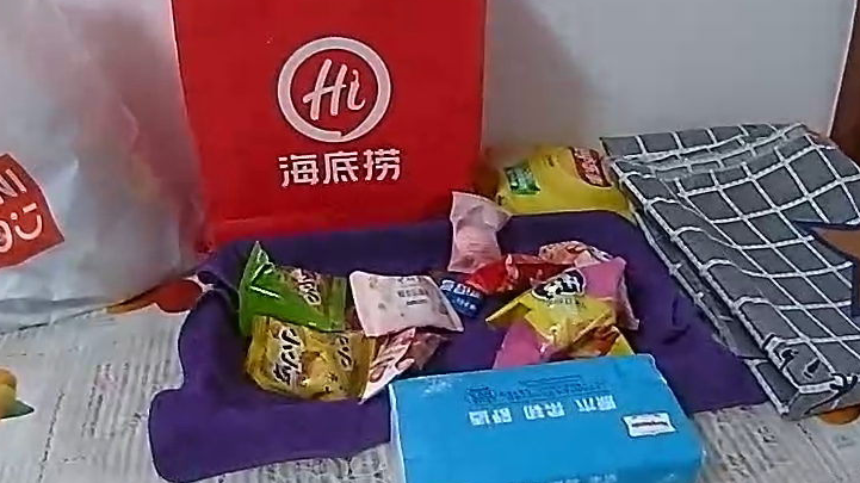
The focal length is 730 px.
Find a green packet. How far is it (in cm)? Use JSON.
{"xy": [302, 297], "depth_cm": 48.8}
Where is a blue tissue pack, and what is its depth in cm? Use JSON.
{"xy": [560, 447], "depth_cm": 36.2}
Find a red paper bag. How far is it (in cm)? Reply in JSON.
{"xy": [328, 44], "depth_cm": 50.0}
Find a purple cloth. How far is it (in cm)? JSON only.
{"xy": [216, 421], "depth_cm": 40.5}
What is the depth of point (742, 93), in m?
0.73
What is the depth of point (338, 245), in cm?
58.1
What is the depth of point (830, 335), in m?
0.49
